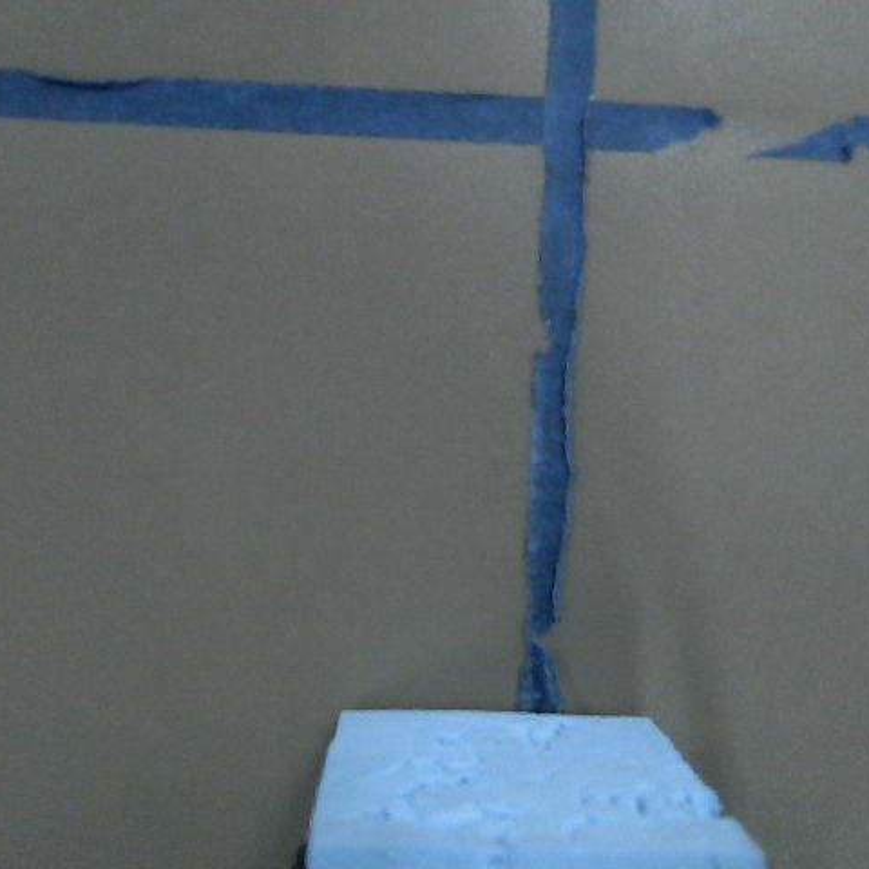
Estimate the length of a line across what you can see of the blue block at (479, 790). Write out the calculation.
True size ≈ 6.6 cm
Edges: (319, 790), (710, 790)
Size in pixels = 710 − 319 = 391 px
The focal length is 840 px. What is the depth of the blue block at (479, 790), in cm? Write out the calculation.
Distance from the camera = focal length × true size ÷ size in pixels = 840 × 6.6 ÷ 391 = 14.2 cm
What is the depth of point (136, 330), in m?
0.17
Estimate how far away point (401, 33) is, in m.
0.17
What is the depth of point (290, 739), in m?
0.17
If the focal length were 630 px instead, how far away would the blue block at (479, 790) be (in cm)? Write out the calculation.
Distance from the camera = focal length × true size ÷ size in pixels = 630 × 6.6 ÷ 391 = 10.6 cm
